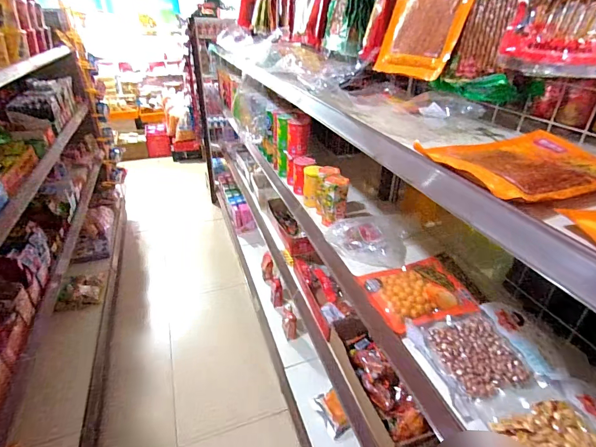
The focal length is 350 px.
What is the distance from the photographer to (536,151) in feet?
1.833

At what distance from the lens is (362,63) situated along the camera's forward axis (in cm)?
92.4

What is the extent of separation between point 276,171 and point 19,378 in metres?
1.001

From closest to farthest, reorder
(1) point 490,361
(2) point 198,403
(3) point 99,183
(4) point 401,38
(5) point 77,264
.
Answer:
(1) point 490,361 < (4) point 401,38 < (2) point 198,403 < (5) point 77,264 < (3) point 99,183

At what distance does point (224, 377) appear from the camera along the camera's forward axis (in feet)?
5.305

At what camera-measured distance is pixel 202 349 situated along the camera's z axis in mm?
1894

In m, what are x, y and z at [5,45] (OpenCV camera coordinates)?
(-1.093, -0.667, 1.299)

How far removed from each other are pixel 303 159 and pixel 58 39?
205.9 centimetres

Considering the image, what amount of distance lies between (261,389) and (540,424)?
1.327m

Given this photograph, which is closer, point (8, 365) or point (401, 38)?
point (401, 38)

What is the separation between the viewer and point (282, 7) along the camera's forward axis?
1.697 meters

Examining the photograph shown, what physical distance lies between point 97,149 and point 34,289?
4.674ft

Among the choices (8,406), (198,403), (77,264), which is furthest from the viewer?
(77,264)

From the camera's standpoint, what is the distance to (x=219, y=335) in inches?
89.89

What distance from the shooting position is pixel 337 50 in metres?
1.049

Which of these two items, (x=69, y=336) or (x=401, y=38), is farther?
(x=69, y=336)

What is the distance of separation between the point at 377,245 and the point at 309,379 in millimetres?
809

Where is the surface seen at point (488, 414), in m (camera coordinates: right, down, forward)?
(0.288, 0.288, 0.528)

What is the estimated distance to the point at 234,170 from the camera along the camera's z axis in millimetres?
2157

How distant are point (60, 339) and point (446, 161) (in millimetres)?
1746

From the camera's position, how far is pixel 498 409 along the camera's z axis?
0.535 metres

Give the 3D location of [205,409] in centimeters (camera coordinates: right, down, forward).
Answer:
(-39.1, 78.7, 150.8)

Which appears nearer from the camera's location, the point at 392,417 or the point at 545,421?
the point at 545,421
